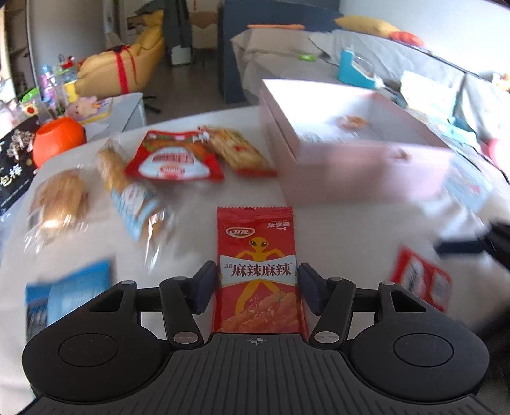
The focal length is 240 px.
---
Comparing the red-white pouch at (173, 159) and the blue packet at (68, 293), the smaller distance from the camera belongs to the blue packet.
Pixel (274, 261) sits 0.155 metres from the camera.
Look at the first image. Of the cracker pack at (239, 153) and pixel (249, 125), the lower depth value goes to the cracker pack at (239, 153).
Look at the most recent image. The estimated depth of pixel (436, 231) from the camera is 0.196 metres.
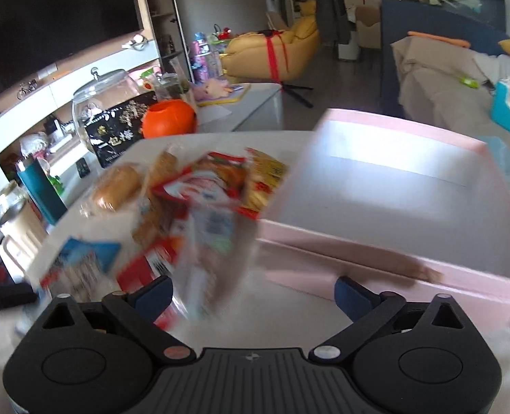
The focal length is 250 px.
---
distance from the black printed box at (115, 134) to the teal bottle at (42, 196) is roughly 0.292 metres
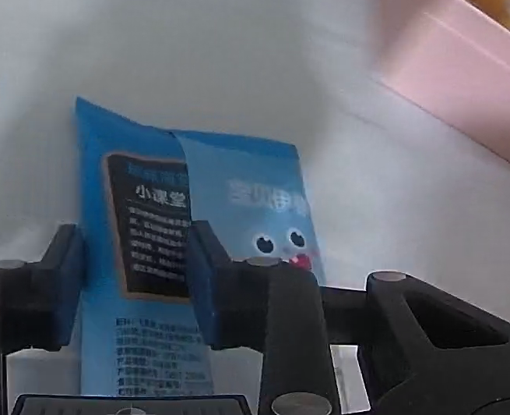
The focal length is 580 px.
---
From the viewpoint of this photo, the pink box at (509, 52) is 0.268 metres away.
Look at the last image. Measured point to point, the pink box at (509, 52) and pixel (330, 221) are 0.131 metres apart.
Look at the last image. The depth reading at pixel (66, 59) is 0.211 metres.
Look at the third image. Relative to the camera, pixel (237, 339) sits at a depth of 0.108 metres.
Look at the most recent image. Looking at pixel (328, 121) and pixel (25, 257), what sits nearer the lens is pixel (25, 257).
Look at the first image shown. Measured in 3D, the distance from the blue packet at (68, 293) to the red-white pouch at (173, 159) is 0.157 metres.
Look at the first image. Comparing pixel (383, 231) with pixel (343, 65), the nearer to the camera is pixel (383, 231).
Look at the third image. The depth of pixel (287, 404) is 0.070 metres.
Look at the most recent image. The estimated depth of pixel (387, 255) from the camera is 0.241 metres.
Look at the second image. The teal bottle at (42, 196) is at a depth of 0.449 metres.
